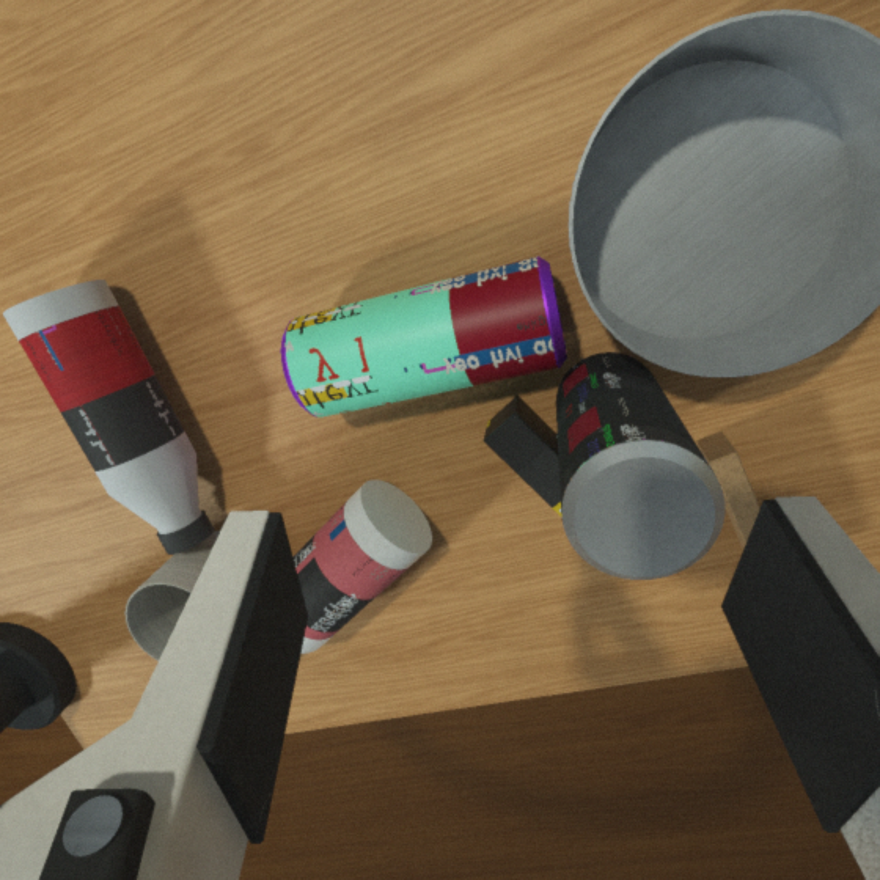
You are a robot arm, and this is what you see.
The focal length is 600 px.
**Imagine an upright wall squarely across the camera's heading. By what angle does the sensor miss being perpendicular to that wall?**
~23°

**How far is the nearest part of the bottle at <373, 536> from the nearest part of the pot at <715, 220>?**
~15.3 cm

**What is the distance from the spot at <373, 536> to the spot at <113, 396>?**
~15.7 cm

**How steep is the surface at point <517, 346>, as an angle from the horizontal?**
~16°

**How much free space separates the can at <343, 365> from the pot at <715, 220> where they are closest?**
~1.0 cm

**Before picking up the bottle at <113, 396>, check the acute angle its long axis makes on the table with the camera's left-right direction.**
~69°

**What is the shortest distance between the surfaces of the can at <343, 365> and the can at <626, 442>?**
~0.9 cm

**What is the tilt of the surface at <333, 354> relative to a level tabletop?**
~17°

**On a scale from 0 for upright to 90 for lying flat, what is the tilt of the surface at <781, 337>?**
~2°

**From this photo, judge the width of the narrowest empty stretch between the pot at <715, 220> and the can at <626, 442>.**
~1.0 cm

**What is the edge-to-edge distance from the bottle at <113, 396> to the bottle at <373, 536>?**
~4.5 cm

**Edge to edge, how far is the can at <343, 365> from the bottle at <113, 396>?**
~8.8 cm

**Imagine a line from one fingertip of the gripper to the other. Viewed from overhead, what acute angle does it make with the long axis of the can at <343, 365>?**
~13°

